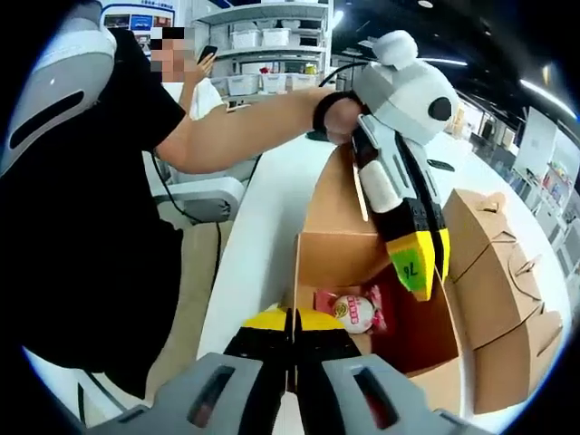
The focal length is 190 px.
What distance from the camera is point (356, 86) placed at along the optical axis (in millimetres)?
126

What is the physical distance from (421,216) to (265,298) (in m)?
0.15

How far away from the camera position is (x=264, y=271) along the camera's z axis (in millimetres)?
196

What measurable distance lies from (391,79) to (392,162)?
0.209 feet

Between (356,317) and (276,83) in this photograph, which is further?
(276,83)

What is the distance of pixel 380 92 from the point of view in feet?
0.34

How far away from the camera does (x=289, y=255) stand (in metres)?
0.21

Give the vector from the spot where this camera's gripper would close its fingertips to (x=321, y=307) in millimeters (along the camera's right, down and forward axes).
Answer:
(13, 22, 26)

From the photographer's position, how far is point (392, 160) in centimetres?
10.8

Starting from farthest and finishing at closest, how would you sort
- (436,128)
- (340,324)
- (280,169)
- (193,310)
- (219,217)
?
(219,217) → (280,169) → (193,310) → (436,128) → (340,324)

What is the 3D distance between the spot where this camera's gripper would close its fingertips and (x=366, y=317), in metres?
0.06

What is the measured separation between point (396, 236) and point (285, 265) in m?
0.13

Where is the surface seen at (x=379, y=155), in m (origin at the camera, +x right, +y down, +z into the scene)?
(0.055, -0.040, 0.108)

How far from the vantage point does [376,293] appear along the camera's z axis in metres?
0.15

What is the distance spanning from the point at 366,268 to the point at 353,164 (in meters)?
0.09

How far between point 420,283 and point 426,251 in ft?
0.07

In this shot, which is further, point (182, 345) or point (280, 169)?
point (280, 169)

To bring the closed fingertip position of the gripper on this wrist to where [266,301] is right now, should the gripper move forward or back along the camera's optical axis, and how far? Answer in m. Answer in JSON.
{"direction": "forward", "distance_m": 0.043}

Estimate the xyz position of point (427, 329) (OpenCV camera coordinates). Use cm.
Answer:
(9.7, 8.0, 9.6)

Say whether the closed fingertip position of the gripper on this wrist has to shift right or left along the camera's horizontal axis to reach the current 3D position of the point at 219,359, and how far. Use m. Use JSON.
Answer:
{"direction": "left", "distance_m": 0.038}

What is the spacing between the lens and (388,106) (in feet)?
0.34

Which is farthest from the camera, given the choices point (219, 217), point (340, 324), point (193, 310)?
point (219, 217)

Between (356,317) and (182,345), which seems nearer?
(356,317)

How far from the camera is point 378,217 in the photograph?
0.13m

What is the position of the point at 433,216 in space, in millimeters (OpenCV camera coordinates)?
(111, -2, 122)

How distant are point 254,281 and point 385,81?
0.695ft

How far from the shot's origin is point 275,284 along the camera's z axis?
0.18 metres
